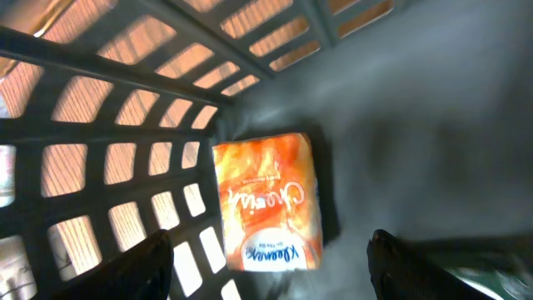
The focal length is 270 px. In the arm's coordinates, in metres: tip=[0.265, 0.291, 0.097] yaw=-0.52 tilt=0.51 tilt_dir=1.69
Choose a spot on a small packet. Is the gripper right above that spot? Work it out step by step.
Small packet: at (263, 166)
Where the gripper would land: (296, 209)
Error right in the image ≈ -0.018 m
Error up in the image ≈ 0.022 m
Image right, in the arm's axes = (cos(yaw), sin(yaw)) = (cos(-0.52), sin(-0.52)) = (0.868, -0.497)
Image up, in the arm's axes = (-sin(yaw), cos(yaw)) = (0.497, 0.868)
Move = error right · image right + error up · image up = -0.018 · (0.868, -0.497) + 0.022 · (0.497, 0.868) = (-0.005, 0.028) m
New position = tip + move = (0.265, 0.291) + (-0.005, 0.028) = (0.260, 0.319) m
Length of the move = √((-0.005)² + 0.028²) = 0.028 m
Lined up (within 0.02 m)? 0.028 ≥ 0.02, so no
